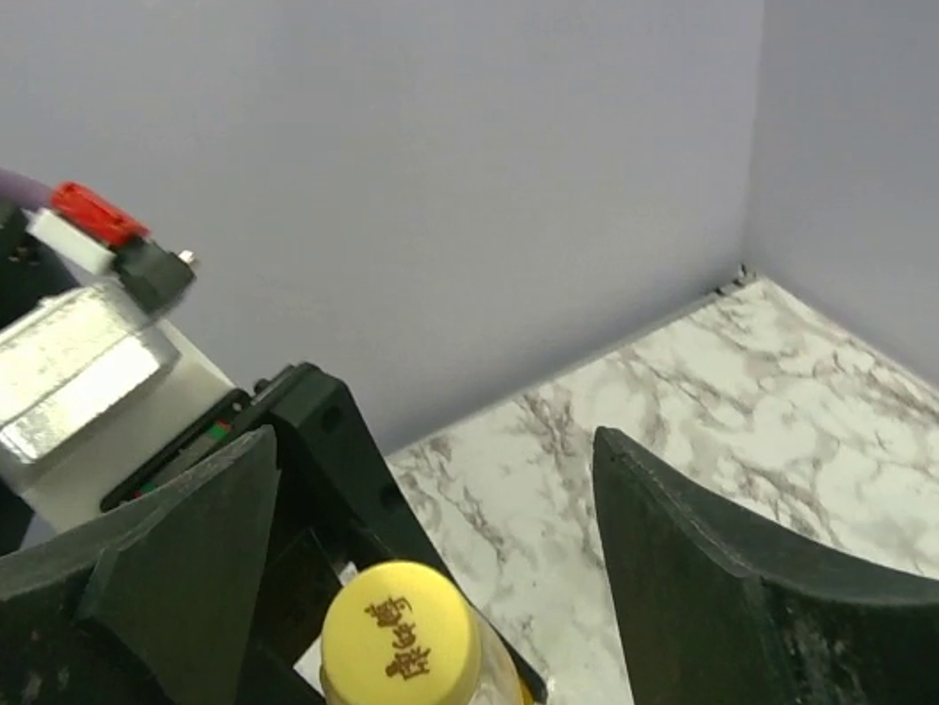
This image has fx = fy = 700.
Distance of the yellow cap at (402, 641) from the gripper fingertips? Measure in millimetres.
Looks like 40 mm.

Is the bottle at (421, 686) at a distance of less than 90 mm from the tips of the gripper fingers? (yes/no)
Yes

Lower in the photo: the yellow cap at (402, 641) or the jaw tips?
In the photo, the yellow cap at (402, 641) appears lower than the jaw tips.

